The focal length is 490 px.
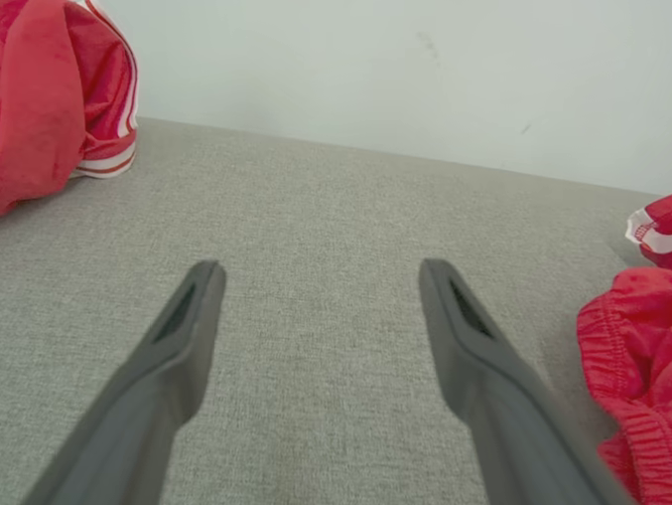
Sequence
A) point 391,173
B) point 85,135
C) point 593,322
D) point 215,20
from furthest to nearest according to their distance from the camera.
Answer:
point 215,20 → point 391,173 → point 85,135 → point 593,322

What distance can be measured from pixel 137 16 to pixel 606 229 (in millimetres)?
520

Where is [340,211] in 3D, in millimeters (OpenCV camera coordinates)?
(3, -27, 324)

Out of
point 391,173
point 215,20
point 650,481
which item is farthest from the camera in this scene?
point 215,20

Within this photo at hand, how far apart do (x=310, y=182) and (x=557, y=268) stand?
0.564 feet

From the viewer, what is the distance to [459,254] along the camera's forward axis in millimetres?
304

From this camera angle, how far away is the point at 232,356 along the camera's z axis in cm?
21.7

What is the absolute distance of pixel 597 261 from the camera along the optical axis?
0.326 metres

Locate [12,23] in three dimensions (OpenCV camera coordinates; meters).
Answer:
(-0.187, -0.131, 0.256)

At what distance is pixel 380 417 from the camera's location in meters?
0.209

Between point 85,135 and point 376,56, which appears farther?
point 376,56

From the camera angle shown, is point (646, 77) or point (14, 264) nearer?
point (14, 264)

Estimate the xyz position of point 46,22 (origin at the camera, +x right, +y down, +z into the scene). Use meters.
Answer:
(-0.162, -0.128, 0.250)

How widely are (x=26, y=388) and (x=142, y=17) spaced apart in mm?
475

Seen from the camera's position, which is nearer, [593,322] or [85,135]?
[593,322]

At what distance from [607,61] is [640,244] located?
1.214 ft

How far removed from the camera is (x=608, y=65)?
1.961 feet

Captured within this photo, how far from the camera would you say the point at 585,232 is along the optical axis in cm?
36.2

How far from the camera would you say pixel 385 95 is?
599mm

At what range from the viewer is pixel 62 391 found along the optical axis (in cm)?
19.1

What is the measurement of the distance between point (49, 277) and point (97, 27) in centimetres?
16.0

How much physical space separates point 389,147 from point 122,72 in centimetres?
40.0

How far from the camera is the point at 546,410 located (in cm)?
7.0
